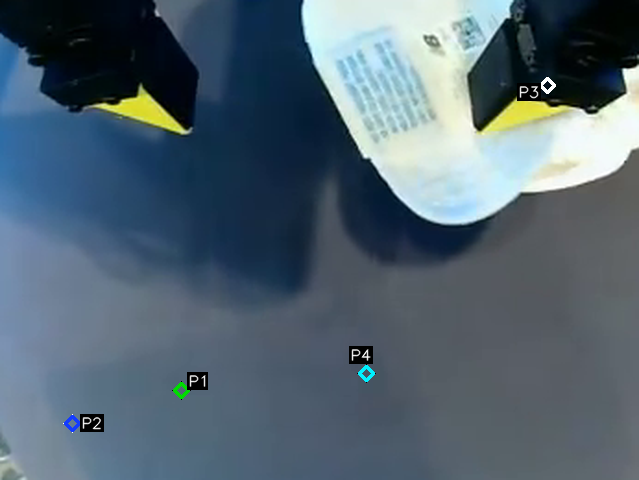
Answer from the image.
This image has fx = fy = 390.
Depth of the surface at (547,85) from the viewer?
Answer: 0.068 m
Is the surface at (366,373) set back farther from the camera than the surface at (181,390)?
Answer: no
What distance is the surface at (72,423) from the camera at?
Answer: 0.310 m
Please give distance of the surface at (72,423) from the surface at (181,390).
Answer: 0.193 m
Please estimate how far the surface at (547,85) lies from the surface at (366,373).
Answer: 0.166 m
